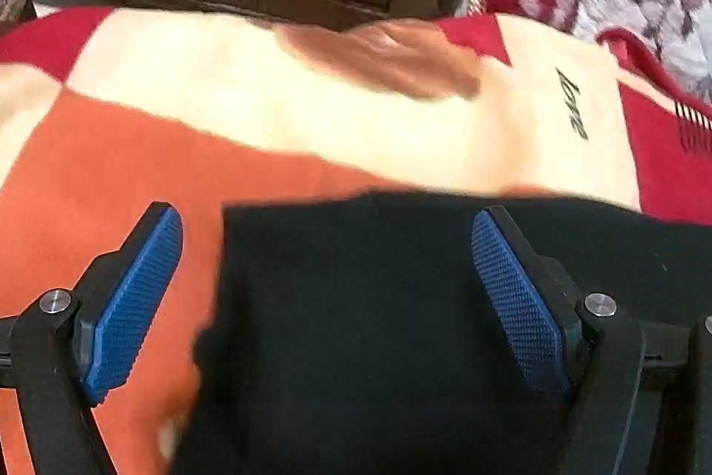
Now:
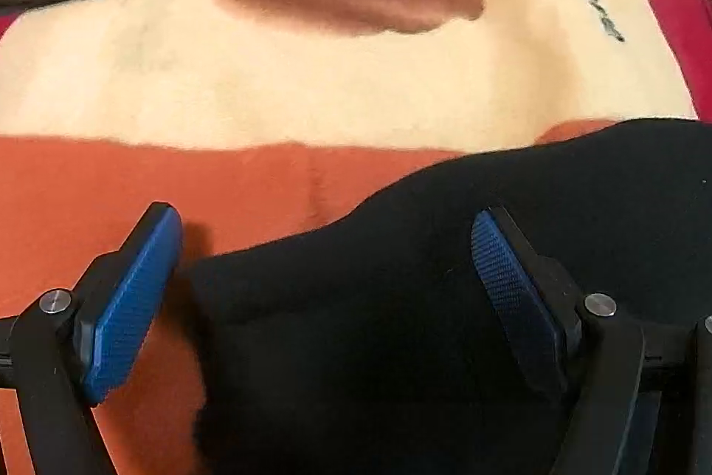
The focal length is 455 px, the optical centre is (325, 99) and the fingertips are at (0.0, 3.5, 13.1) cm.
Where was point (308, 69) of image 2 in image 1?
[335, 108]
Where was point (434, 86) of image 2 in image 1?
[424, 141]
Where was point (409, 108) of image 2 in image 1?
[403, 152]
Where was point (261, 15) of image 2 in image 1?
[309, 61]
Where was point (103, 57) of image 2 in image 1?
[183, 60]
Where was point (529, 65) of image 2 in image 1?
[500, 141]
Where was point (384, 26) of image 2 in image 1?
[397, 90]
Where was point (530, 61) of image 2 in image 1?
[502, 139]
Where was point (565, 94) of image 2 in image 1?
[523, 168]
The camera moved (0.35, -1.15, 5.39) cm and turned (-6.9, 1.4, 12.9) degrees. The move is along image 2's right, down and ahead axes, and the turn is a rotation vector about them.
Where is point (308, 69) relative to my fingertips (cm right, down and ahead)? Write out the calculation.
In image 1: (335, 108)
Lens distortion: small
With the camera's turn undone = (335, 108) rotated by (6.9, -1.4, -12.9) degrees = (320, 52)
Shift in y = 52 - 69 = -17 px
Pixels from centre = 52 - 99 = -47 px
Depth = (focal length * move down - pixels from centre * move ahead) / shift = (455 * (-1.15) - (-47) * 5.39) / (-17) = (-523.25 - (-253.33)) / (-17) = -269.92 / (-17) = 15.9 cm
Right of the camera = (x - centre x) * depth / focal length = (308 - 325) * 15.9 / 455 = -0.6 cm
Down from the camera = (y - centre y) * depth / focal length = (69 - 99) * 15.9 / 455 = -1.0 cm
From the fingertips = (right, down, depth) - fingertips = (-0.6, -1.0, 15.9) - (0.0, 3.5, 13.1) = (-0.6, -4.5, 2.8) cm
Between the fingers? no
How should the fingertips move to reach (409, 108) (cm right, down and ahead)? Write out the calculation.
In image 1: (403, 152)
Lens distortion: small
With the camera's turn undone = (403, 152) rotated by (6.9, -1.4, -12.9) degrees = (395, 80)
Shift in y = 80 - 108 = -28 px
Pixels from centre = 80 - 99 = -19 px
Depth = (focal length * move down - pixels from centre * move ahead) / shift = (455 * (-1.15) - (-19) * 5.39) / (-28) = (-523.25 - (-102.41)) / (-28) = -420.84 / (-28) = 15.0 cm
Right of the camera = (x - centre x) * depth / focal length = (409 - 325) * 15.0 / 455 = 2.8 cm
Down from the camera = (y - centre y) * depth / focal length = (108 - 99) * 15.0 / 455 = 0.3 cm
From the fingertips = (right, down, depth) - fingertips = (2.8, 0.3, 15.0) - (0.0, 3.5, 13.1) = (2.8, -3.2, 1.9) cm
Between the fingers? no
